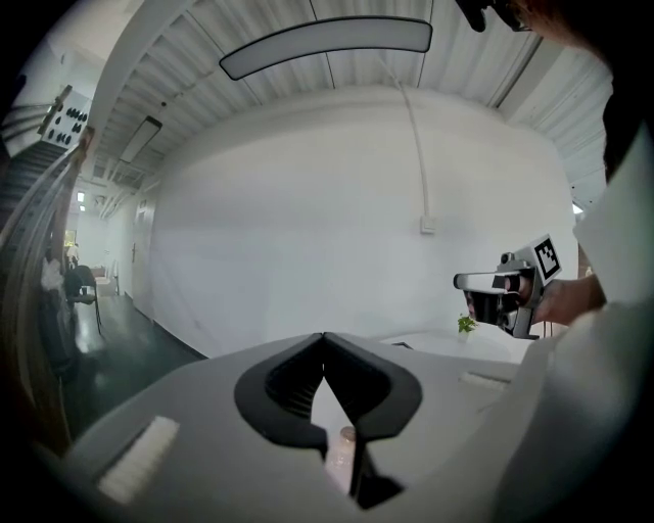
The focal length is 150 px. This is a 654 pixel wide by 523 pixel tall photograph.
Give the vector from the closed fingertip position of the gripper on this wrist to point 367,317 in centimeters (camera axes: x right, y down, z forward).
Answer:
(23.8, 28.5, 74.4)

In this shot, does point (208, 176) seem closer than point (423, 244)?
No

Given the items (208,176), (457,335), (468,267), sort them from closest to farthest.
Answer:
1. (457,335)
2. (468,267)
3. (208,176)

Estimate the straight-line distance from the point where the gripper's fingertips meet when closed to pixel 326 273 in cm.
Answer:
81.0

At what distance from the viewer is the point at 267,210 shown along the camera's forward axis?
1.029 metres

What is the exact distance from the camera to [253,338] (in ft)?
3.373

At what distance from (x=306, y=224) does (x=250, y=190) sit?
1.853ft

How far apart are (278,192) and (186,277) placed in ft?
4.156

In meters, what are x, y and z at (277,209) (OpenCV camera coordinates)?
(-0.330, -0.344, 1.010)

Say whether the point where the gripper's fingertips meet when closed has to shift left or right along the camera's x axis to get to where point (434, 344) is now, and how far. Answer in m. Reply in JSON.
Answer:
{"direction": "right", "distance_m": 0.522}

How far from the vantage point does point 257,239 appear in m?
1.039

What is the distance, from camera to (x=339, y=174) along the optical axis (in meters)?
0.921

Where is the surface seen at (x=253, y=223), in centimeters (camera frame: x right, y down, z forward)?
(-52.1, -26.7, 105.1)

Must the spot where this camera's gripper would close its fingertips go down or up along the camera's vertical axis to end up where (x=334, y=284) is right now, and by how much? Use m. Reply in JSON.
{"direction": "down", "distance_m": 0.095}

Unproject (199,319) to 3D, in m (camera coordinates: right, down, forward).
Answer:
(-1.200, 0.572, 1.181)

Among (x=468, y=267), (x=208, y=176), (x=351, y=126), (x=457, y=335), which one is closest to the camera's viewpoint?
(x=457, y=335)

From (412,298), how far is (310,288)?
0.609 meters

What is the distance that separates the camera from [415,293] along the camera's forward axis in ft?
2.618

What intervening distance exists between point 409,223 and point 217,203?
4.952ft

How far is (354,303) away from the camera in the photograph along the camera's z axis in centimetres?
87.5

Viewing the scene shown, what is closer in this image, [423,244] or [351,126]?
[423,244]

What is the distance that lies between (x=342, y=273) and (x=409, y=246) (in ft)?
1.363

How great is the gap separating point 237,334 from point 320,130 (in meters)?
1.719

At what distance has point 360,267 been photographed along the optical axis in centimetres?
87.5

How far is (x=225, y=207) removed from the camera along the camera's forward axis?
1.128 m

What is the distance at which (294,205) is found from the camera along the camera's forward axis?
0.982 metres
